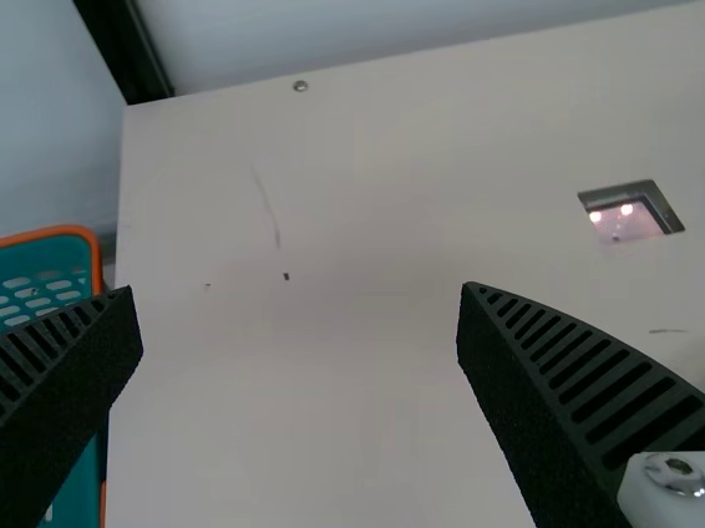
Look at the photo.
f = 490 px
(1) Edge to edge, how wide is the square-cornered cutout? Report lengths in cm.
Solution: ~6.2 cm
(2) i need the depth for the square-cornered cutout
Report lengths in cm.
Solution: ~36.3 cm
